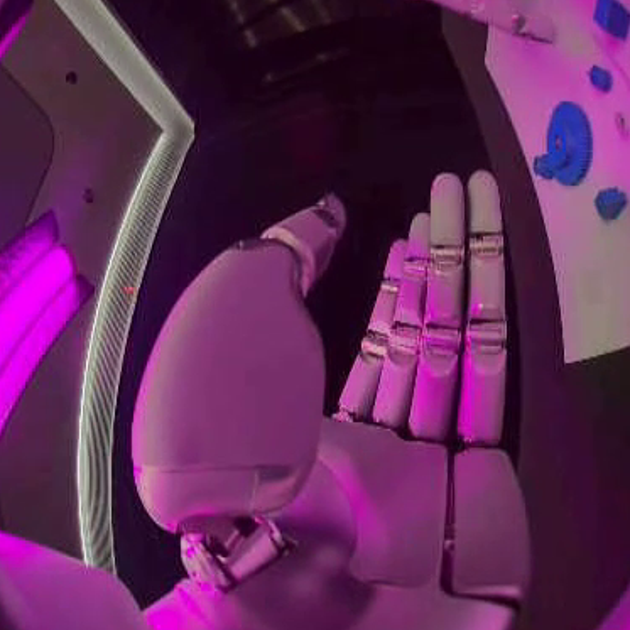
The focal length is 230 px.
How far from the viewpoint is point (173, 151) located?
124.3cm

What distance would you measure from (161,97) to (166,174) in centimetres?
43.5

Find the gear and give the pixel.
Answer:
[564, 142]

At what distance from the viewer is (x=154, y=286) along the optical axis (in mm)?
1111

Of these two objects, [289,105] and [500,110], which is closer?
[500,110]

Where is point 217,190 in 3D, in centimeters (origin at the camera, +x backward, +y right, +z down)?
(-105.9, -52.4, -51.7)

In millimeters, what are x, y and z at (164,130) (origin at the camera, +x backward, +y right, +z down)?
(-1159, -1065, -987)

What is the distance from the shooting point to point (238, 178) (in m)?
1.007

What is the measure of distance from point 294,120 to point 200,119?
0.992 m

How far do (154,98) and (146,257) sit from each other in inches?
33.27

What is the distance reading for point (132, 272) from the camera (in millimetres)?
1130

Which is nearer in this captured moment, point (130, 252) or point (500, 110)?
point (500, 110)

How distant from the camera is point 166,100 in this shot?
104.0cm

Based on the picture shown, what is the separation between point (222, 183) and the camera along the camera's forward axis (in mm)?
1055

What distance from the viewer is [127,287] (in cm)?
111.1

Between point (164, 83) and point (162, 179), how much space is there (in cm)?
53.0

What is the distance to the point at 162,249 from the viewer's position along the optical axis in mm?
1152
